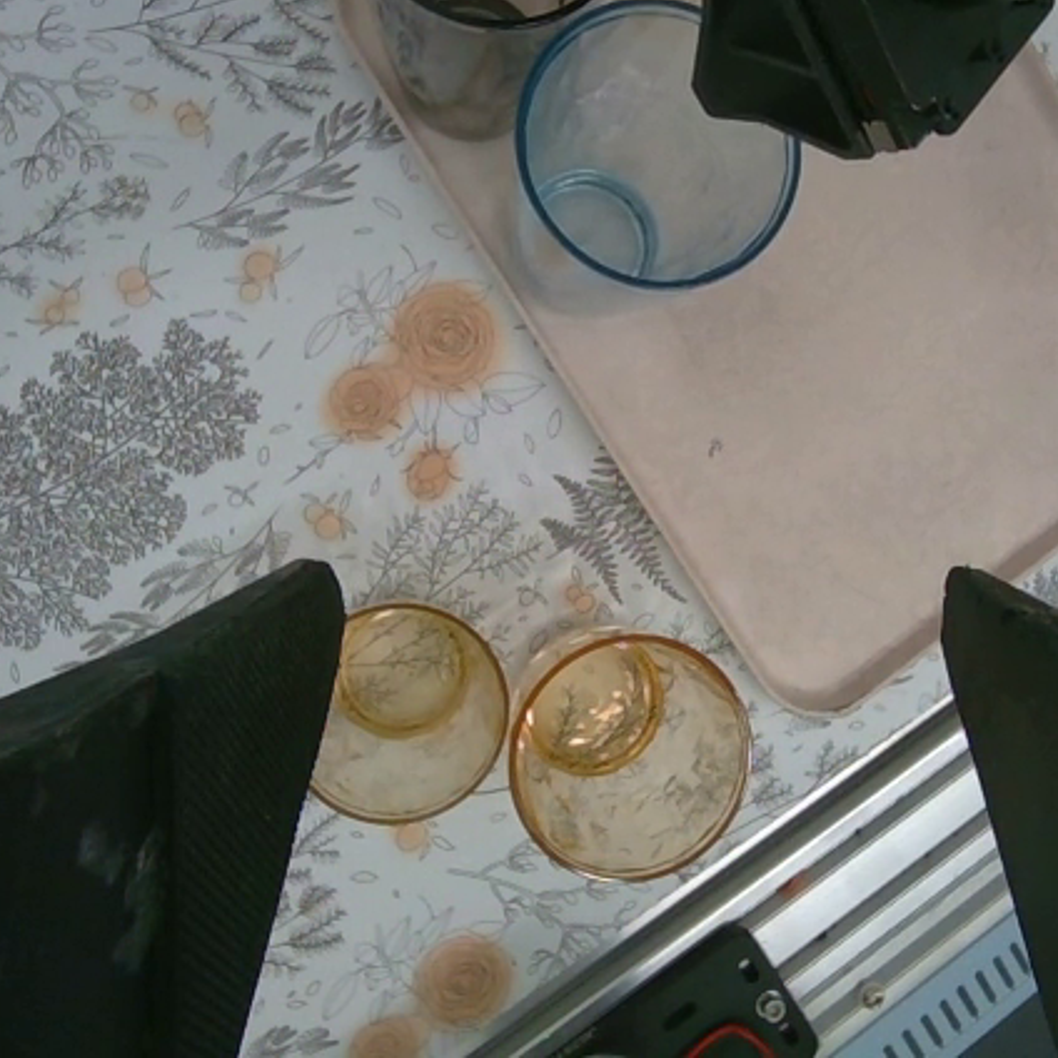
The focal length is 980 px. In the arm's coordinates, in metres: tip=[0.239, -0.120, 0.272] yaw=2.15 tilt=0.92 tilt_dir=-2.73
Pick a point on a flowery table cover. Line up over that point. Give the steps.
Flowery table cover: at (175, 340)
Going straight down, the gripper lands at: (512, 529)
Gap right in the picture ≈ -0.131 m
Gap up in the picture ≈ 0.075 m
Picture right, in the arm's axes = (cos(yaw), sin(yaw)) = (cos(2.15), sin(2.15)) = (-0.547, 0.837)
Picture up, in the arm's axes = (-sin(yaw), cos(yaw)) = (-0.837, -0.547)
Move = gap right × picture right + gap up × picture up = -0.131 × (-0.547, 0.837) + 0.075 × (-0.837, -0.547) = (0.009, -0.151) m
Target = tip + move = (0.239, -0.120) + (0.009, -0.151) = (0.248, -0.271) m
Length of the move = √(0.009² + (-0.151)²) = 0.151 m
Lined up to begin with (within 0.02 m)? 0.151 ≥ 0.02, so no
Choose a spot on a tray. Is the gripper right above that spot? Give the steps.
Tray: at (951, 365)
Going straight down, the gripper lands at: (512, 529)
Gap right in the picture ≈ 0.201 m
Gap up in the picture ≈ 0.073 m
Picture right, in the arm's axes = (cos(yaw), sin(yaw)) = (cos(2.15), sin(2.15)) = (-0.547, 0.837)
Picture up, in the arm's axes = (-sin(yaw), cos(yaw)) = (-0.837, -0.547)
Move = gap right × picture right + gap up × picture up = 0.201 × (-0.547, 0.837) + 0.073 × (-0.837, -0.547) = (-0.171, 0.128) m
Target = tip + move = (0.239, -0.120) + (-0.171, 0.128) = (0.068, 0.008) m
Length of the move = √((-0.171)² + 0.128²) = 0.214 m
Lined up (within 0.02 m)? 0.214 ≥ 0.02, so no
